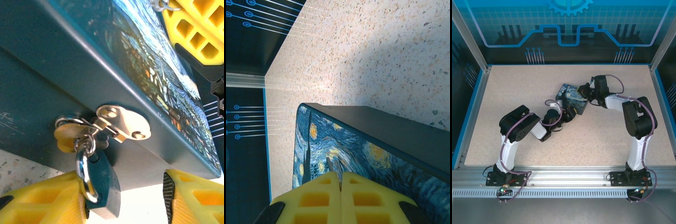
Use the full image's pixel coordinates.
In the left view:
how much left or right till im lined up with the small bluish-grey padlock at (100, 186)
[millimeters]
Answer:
left: 11 millimeters
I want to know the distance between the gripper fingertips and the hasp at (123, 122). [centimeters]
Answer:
approx. 5 centimeters
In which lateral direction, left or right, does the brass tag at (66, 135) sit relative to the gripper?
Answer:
left
